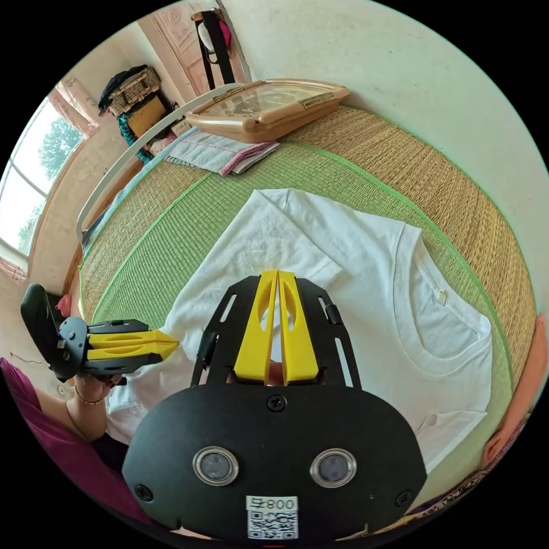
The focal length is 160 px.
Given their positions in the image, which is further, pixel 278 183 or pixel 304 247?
pixel 278 183

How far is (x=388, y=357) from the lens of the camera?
0.474ft

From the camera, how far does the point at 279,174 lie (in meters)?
0.25

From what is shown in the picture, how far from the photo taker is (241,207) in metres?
0.24

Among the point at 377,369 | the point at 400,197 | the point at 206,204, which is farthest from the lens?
the point at 206,204

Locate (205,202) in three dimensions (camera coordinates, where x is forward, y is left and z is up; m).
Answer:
(0.262, 0.125, 0.130)

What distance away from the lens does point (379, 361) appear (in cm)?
14.6

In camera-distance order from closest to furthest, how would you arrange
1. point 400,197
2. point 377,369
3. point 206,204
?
point 377,369 < point 400,197 < point 206,204

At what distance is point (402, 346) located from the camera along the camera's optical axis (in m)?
0.14

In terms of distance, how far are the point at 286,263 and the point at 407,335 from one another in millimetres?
172

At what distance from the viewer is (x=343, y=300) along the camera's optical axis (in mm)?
172

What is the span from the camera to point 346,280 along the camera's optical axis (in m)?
0.18

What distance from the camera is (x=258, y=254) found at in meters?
0.20

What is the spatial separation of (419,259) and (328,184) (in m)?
0.17

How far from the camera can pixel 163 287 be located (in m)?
0.23

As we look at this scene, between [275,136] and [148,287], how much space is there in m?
0.38

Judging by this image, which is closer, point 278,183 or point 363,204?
point 363,204

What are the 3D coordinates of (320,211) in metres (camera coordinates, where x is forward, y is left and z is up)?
(0.198, -0.060, 0.082)

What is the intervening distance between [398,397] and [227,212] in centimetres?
35.3

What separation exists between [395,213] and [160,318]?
38.6 cm

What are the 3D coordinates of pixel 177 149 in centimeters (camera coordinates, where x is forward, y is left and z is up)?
(34.2, 28.2, 36.4)

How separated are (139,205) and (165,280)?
27.5 centimetres

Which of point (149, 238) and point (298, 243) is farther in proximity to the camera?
point (149, 238)
